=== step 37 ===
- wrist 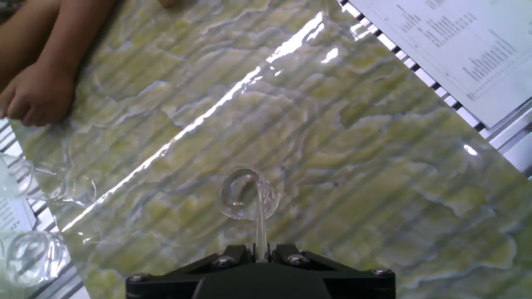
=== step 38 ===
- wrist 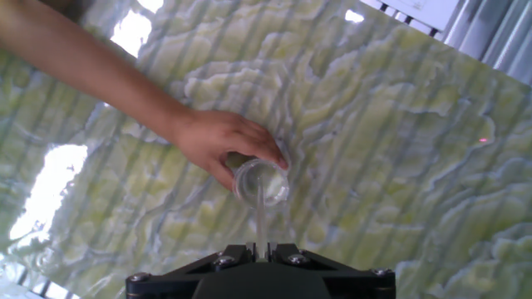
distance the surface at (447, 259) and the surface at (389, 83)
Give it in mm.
271 mm
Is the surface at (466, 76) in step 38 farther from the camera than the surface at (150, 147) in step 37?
no
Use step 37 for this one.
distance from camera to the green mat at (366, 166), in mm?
526 mm
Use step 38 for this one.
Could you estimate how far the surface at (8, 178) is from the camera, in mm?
590 mm
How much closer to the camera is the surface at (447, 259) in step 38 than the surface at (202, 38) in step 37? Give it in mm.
106 mm
